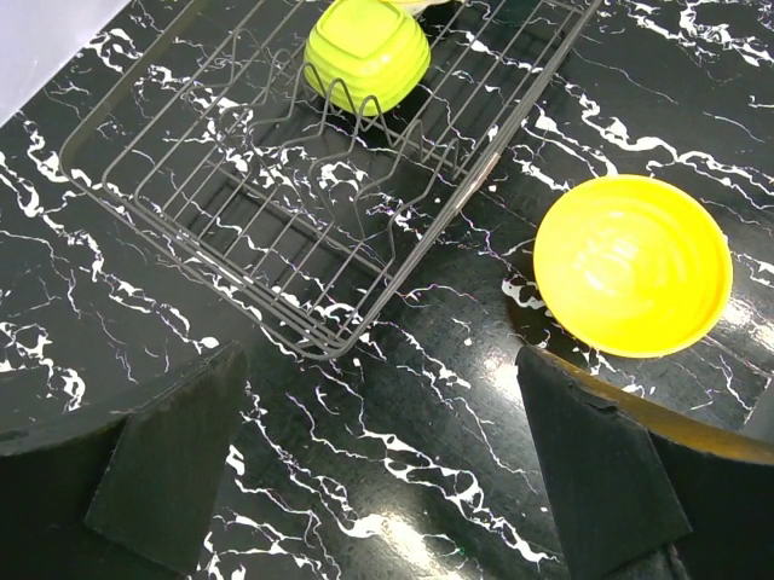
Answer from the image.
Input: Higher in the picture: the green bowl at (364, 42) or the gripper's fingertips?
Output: the green bowl at (364, 42)
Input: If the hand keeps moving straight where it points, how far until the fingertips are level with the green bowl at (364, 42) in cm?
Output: 31.7
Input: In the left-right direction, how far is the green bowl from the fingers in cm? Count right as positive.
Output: -2.0
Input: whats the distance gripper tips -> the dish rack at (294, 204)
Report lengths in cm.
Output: 30.2
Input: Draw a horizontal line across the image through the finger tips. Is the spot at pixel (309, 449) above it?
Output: no
